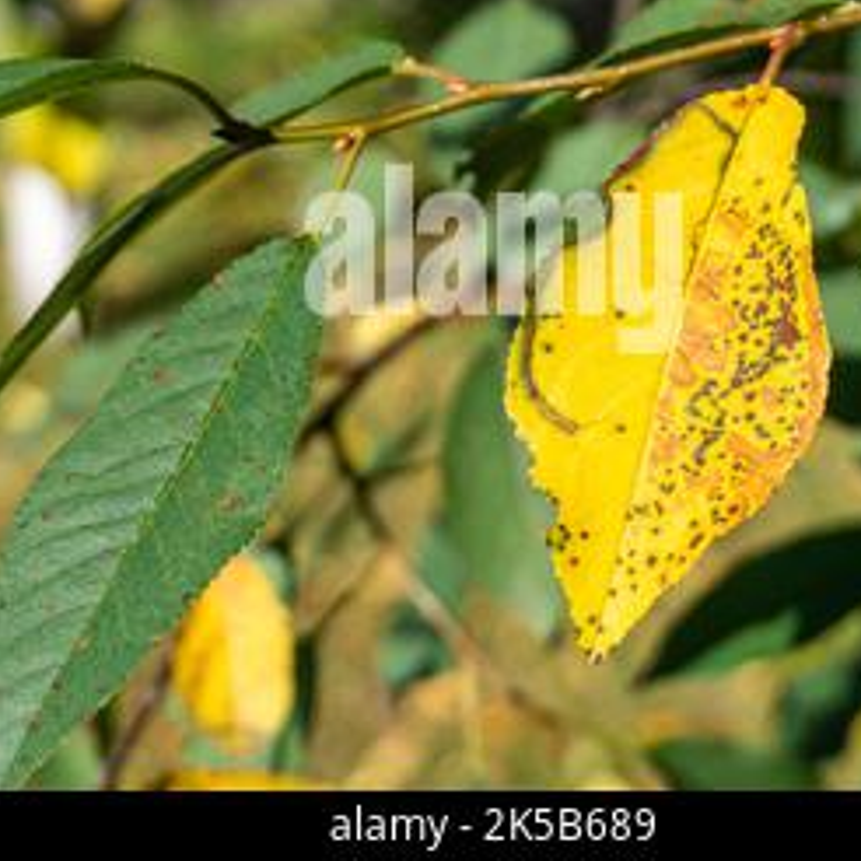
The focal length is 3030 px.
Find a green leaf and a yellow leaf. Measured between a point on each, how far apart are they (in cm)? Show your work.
Green leaf: at (148, 505), depth ≈ 40.2 cm
Yellow leaf: at (673, 355), depth ≈ 40.2 cm
Gap across the image ≈ 7.2 cm
Depth gap = 40.2 − 40.2 = 0.0 cm
Distance = √(gap across the image² + depth gap²) = √(7.2² + 0.0²) = 7.2 cm
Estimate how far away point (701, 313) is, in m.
0.402
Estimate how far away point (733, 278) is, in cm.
40.3
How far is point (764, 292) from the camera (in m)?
0.400
